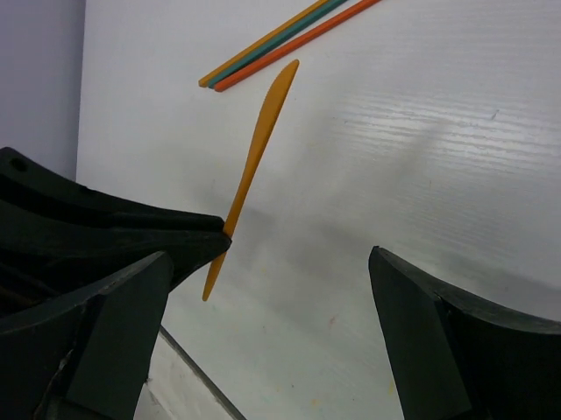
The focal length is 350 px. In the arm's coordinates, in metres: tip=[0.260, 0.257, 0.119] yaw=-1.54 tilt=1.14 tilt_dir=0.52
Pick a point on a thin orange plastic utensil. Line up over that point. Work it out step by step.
Thin orange plastic utensil: pixel (277, 92)
Spot straight below the gripper: (379, 248)
Offset right in the picture ~ 0.002 m
Offset up in the picture ~ 0.073 m
Picture right, in the arm's axes = (cos(yaw), sin(yaw)) = (cos(-1.54), sin(-1.54)) = (0.031, -1.000)
Picture up, in the arm's axes = (-sin(yaw), cos(yaw)) = (1.000, 0.031)
Move = offset right * picture right + offset up * picture up = 0.002 * (0.031, -1.000) + 0.073 * (1.000, 0.031) = (0.073, 0.000) m
Goal = tip + move = (0.260, 0.257) + (0.073, 0.000) = (0.333, 0.257) m
Length of the move = sqrt(0.073**2 + 0.000**2) = 0.073 m
Lined up already (within 0.02 m)? 0.073 >= 0.02, so no
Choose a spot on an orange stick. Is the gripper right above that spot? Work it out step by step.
Orange stick: pixel (337, 19)
Spot straight below the gripper: (379, 248)
Offset right in the picture ~ -0.016 m
Offset up in the picture ~ 0.147 m
Picture right, in the arm's axes = (cos(yaw), sin(yaw)) = (cos(-1.54), sin(-1.54)) = (0.031, -1.000)
Picture up, in the arm's axes = (-sin(yaw), cos(yaw)) = (1.000, 0.031)
Move = offset right * picture right + offset up * picture up = -0.016 * (0.031, -1.000) + 0.147 * (1.000, 0.031) = (0.147, 0.021) m
Goal = tip + move = (0.260, 0.257) + (0.147, 0.021) = (0.407, 0.278) m
Length of the move = sqrt(0.147**2 + 0.021**2) = 0.148 m
Lined up (within 0.02 m)? 0.148 >= 0.02, so no
